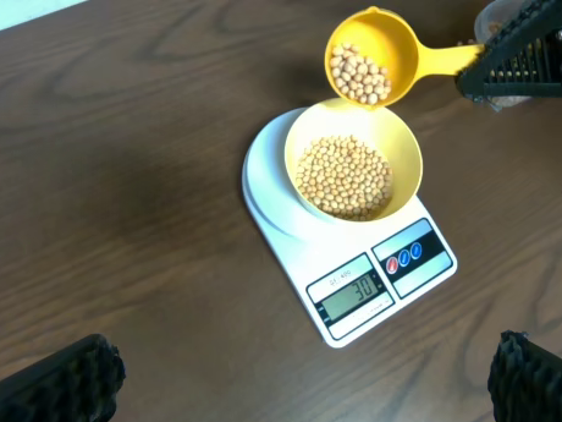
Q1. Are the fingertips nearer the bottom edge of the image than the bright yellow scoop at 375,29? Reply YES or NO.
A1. YES

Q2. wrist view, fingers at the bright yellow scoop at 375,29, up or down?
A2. up

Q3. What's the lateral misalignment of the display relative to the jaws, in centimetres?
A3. right: 3.9 cm

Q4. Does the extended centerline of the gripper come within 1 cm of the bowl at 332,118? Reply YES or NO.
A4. NO

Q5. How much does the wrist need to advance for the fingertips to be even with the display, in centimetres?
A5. approximately 22.5 cm

